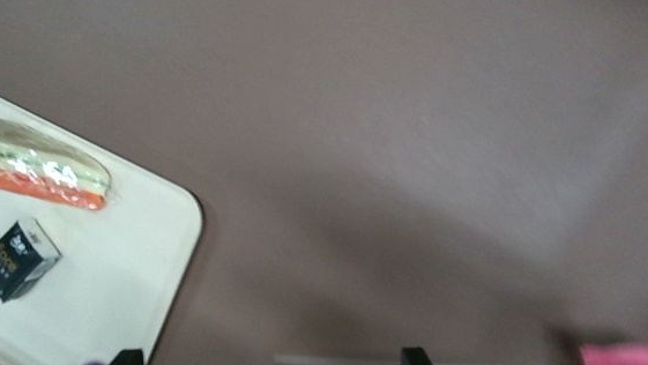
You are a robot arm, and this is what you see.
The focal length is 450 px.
Aligning the TCP with the tray located at (104, 300) requires a shift to the left.
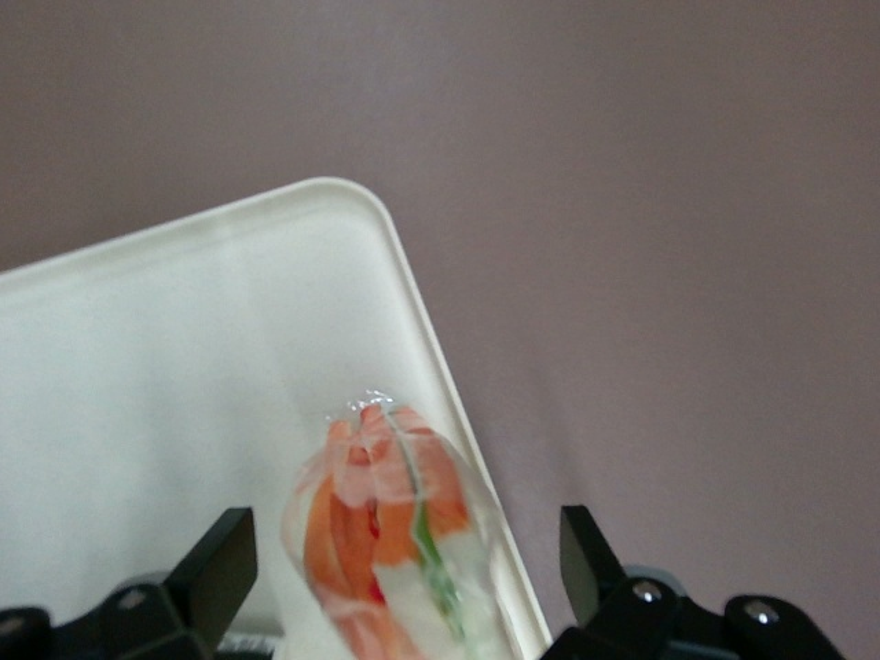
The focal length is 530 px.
Aligning the TCP with the tray located at (179, 356) requires a shift to the left.
